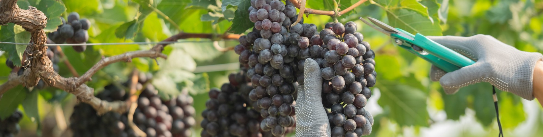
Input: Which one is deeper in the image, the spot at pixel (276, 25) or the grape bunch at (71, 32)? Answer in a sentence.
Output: Ranking the grape bunch at (71, 32) and the spot at pixel (276, 25) by depth, the farther comes out as the grape bunch at (71, 32).
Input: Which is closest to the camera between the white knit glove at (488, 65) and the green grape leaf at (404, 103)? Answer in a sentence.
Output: For the white knit glove at (488, 65) versus the green grape leaf at (404, 103), closer to the camera is the white knit glove.
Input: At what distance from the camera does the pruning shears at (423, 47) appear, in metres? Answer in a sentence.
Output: The estimated depth of the pruning shears at (423, 47) from the camera is 0.780 m.
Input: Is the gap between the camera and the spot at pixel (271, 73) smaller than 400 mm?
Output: no
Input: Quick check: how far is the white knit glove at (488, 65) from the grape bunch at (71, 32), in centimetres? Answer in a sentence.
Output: Between the white knit glove at (488, 65) and the grape bunch at (71, 32), the distance is 63.3 cm.
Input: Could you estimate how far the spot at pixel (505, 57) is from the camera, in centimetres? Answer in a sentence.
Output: Along the camera's viewing axis, the spot at pixel (505, 57) is 80.4 cm out.
